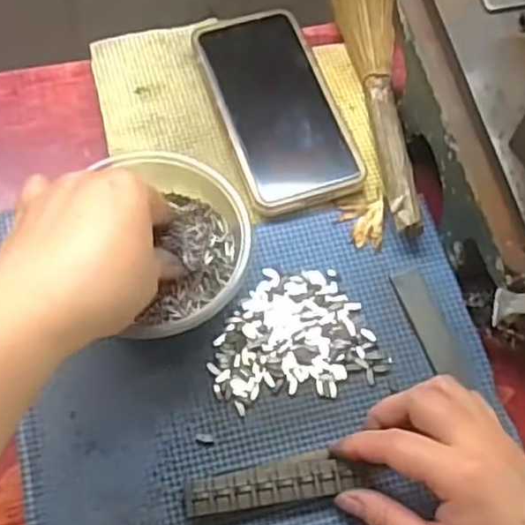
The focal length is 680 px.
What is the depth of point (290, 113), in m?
0.45
